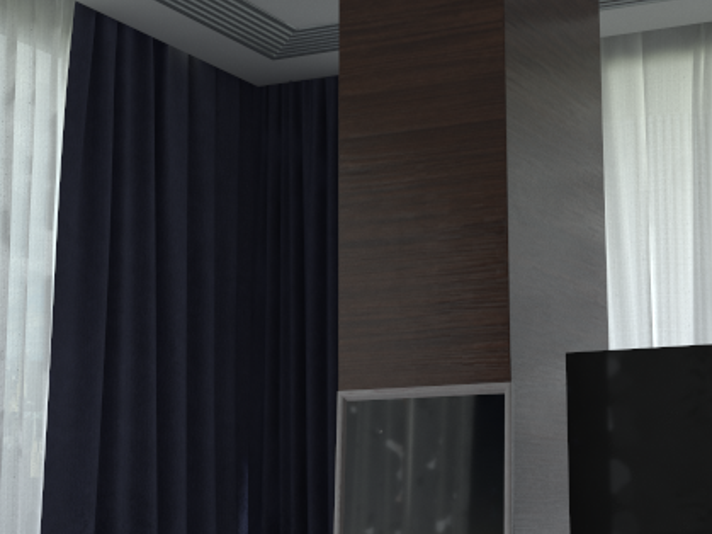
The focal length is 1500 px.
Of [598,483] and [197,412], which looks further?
[197,412]

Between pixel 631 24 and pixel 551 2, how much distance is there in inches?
38.3

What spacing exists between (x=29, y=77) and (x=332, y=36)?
3.55ft

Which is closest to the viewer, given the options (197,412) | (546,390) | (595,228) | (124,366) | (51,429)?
(546,390)

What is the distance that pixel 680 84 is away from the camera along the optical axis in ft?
17.3

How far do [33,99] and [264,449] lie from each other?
164 cm

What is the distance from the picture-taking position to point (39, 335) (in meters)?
4.81

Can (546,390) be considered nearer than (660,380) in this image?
No

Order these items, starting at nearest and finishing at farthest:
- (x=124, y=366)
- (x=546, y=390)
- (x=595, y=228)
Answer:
(x=546, y=390), (x=595, y=228), (x=124, y=366)

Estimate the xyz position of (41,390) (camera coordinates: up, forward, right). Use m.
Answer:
(-0.38, 4.79, -0.97)

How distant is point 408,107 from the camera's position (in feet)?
13.3

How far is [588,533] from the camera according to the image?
12.5 ft

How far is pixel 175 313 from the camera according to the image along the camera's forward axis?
5.37 m

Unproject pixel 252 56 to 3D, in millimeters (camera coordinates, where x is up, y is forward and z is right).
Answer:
(775, 5598, -378)

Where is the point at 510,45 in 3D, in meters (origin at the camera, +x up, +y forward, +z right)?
(0.59, 3.98, 0.41)

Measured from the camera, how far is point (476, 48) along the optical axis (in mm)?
3980

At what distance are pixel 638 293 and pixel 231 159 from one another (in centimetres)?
166

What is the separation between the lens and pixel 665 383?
148 inches

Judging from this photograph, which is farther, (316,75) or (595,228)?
(316,75)

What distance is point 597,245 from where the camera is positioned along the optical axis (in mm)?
4488

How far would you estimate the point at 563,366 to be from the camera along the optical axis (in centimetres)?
415

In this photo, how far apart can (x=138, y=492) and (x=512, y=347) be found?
1.82 metres

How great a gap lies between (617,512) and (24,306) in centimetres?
201
